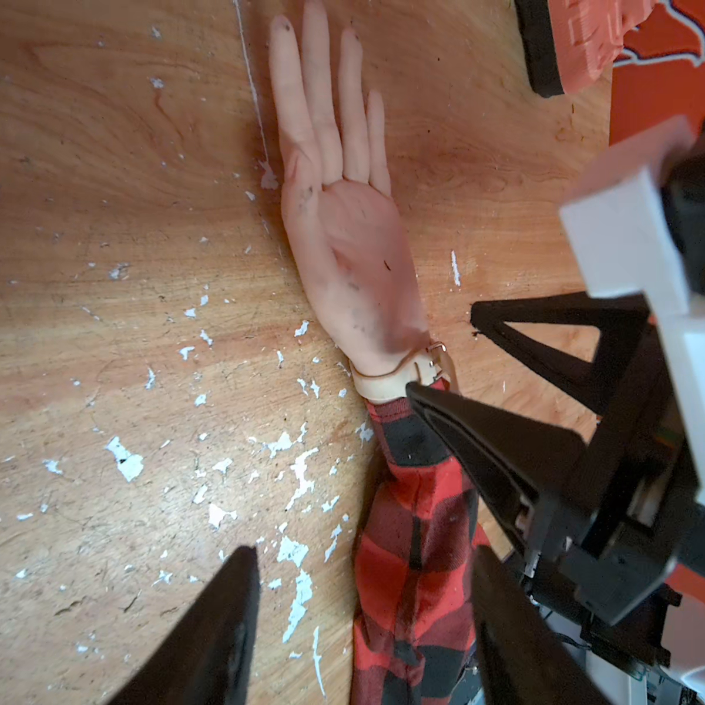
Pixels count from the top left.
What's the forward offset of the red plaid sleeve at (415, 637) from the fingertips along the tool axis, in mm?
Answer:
Approximately 74 millimetres
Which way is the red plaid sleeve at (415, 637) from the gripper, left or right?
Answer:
Right
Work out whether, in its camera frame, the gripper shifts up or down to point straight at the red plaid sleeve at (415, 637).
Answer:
Down
